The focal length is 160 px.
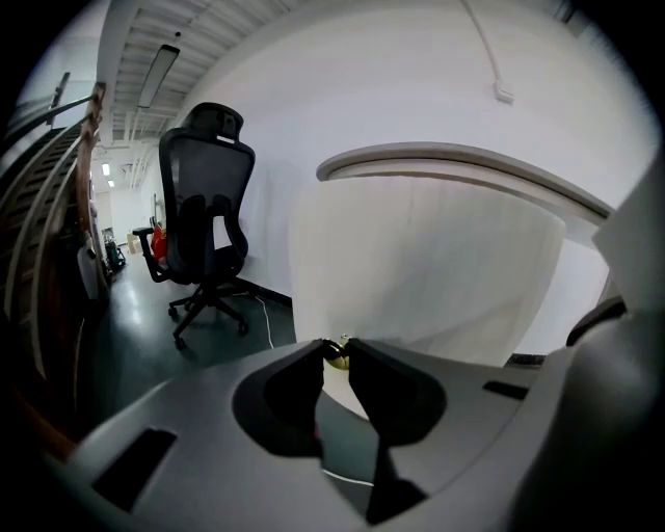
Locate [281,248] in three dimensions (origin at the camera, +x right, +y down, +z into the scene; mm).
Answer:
(-322, -101, 927)

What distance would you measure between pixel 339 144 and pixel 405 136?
29.6 centimetres

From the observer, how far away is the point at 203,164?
484 mm

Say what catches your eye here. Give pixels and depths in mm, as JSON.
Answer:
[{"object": "black office chair", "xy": [206, 234], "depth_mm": 585}]

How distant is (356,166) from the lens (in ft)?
0.61

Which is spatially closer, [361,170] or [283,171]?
[361,170]

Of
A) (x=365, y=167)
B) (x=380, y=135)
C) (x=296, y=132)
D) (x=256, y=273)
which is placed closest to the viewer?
(x=365, y=167)

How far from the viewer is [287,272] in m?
0.96

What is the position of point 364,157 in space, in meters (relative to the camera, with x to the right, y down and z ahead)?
(0.036, -0.127, 0.161)

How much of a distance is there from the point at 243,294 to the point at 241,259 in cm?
48.1

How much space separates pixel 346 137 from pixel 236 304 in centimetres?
122.0

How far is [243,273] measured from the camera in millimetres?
1169

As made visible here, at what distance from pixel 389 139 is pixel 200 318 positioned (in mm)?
1440

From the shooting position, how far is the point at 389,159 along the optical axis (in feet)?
0.50

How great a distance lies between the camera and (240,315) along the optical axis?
784 mm

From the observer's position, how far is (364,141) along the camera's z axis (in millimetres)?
575

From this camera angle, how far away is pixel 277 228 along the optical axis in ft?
2.94

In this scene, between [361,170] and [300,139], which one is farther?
[300,139]
